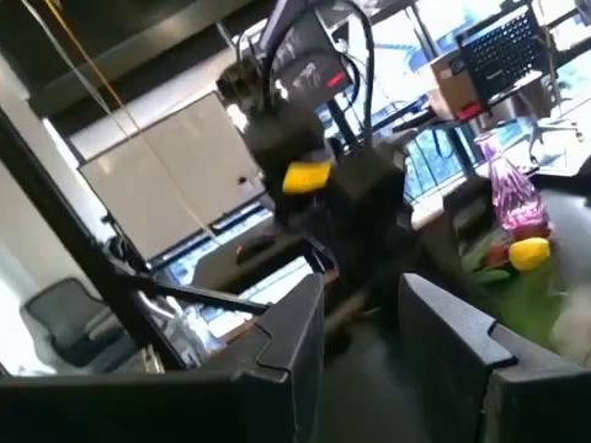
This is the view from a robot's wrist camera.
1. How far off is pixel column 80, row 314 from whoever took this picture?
Roughly 3.22 m from the viewpoint.
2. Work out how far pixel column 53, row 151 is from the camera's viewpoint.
Somewhere near 3.36 m.
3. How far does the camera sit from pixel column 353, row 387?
0.46 m or so.
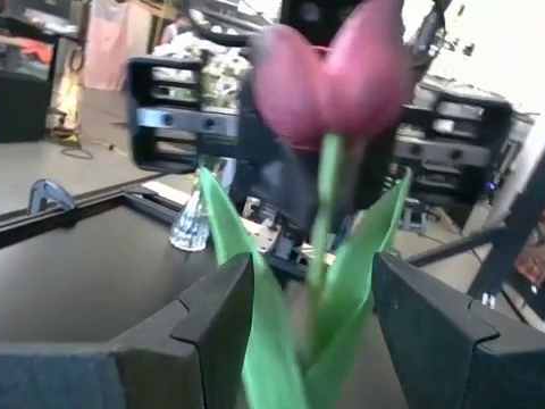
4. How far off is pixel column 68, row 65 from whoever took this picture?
Roughly 3.81 m from the viewpoint.
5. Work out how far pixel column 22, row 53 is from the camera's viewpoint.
Somewhere near 3.46 m.
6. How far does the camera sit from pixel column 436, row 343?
0.07 m or so.
